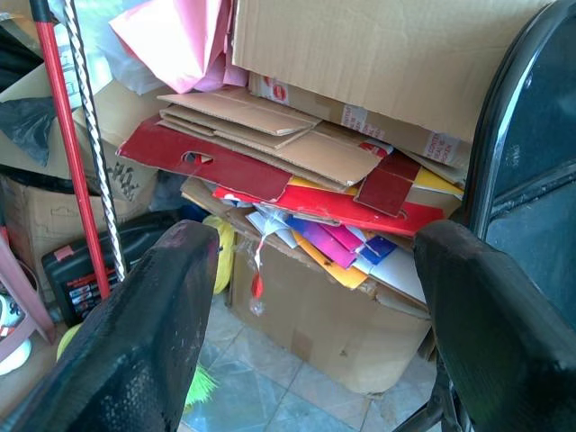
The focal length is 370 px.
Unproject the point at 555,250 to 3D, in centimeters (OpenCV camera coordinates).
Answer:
(36.5, 5.5, 49.7)

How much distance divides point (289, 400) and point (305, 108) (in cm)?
64.9

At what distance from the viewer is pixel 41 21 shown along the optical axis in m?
0.512

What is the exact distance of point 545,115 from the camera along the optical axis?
14.75 inches

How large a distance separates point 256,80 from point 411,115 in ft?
0.907

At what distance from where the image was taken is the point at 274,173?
50.7 centimetres

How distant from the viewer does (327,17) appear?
488 mm

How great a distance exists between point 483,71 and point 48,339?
1040 mm

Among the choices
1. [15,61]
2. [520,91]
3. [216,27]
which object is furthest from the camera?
[15,61]

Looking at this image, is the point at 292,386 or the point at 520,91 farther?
the point at 292,386

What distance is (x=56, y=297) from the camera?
83.3cm

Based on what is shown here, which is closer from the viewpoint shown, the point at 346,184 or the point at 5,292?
the point at 346,184

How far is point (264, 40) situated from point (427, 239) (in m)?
0.530

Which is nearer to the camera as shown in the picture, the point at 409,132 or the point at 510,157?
the point at 510,157

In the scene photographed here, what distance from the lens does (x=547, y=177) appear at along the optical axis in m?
0.436

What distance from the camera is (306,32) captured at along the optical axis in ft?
1.672

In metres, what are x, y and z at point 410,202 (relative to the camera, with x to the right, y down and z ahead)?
(0.170, -0.012, 0.507)

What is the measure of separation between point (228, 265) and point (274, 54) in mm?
528

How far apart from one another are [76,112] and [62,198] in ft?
0.795

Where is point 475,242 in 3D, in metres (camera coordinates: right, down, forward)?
(0.042, 0.007, 0.081)

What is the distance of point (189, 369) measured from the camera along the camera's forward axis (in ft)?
0.260

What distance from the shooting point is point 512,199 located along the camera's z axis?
41.1 centimetres

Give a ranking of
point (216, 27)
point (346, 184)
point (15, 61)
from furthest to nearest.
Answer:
1. point (15, 61)
2. point (216, 27)
3. point (346, 184)
